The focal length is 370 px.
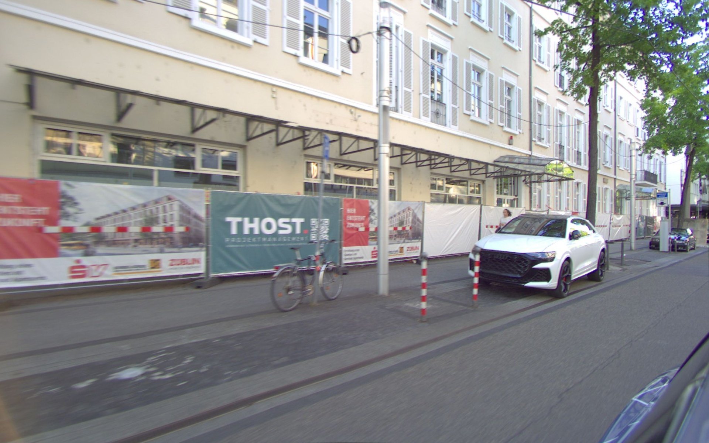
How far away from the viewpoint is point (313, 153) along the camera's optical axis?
33.1ft

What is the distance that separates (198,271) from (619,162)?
107 feet

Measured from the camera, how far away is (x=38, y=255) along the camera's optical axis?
6113 millimetres

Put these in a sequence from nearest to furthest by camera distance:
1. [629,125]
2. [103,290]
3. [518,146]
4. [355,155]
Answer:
[103,290] → [355,155] → [518,146] → [629,125]

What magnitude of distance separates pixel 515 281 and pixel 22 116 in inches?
379

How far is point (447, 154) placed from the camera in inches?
514

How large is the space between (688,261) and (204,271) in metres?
17.7

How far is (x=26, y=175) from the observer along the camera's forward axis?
20.9 feet

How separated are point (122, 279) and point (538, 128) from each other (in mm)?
19902

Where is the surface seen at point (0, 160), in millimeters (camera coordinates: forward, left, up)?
(6173, 5876, 919)

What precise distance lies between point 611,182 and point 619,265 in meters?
18.8

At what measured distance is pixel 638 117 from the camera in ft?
106

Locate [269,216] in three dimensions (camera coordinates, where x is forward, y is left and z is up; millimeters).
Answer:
(8692, 1919, 14)

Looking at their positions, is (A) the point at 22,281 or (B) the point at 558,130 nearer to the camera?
(A) the point at 22,281

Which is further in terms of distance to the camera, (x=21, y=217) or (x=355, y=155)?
(x=355, y=155)

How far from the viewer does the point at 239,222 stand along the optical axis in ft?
27.2

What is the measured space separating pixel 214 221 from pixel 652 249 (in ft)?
72.7

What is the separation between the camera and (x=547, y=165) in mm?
17702

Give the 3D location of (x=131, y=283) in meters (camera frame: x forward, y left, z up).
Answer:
(7.25, 4.32, -1.27)

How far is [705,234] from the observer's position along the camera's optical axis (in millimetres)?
24630

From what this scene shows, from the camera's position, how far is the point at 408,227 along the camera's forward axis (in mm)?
11732

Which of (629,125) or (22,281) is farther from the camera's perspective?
(629,125)

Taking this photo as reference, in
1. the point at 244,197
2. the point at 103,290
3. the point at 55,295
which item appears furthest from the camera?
the point at 244,197
